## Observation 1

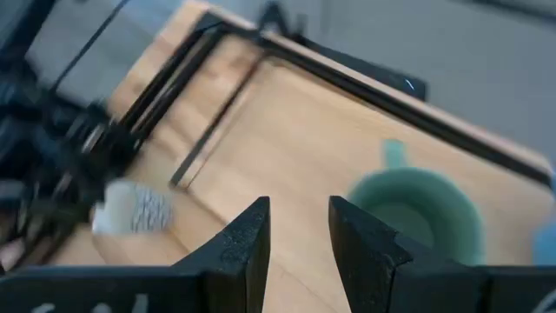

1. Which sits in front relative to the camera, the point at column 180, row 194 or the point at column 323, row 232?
The point at column 323, row 232.
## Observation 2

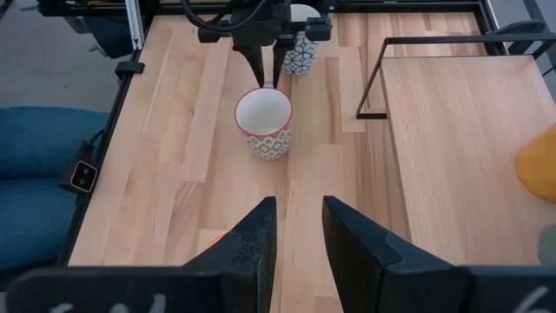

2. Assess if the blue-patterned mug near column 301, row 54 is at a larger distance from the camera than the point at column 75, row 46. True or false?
False.
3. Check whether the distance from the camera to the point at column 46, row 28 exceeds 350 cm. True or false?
False.
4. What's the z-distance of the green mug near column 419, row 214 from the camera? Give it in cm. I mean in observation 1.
About 26.4 cm.
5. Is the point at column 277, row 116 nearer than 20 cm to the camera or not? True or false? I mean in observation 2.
False.
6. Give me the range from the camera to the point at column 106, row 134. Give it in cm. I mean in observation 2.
About 52.6 cm.
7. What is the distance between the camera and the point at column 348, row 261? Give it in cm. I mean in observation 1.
About 8.4 cm.
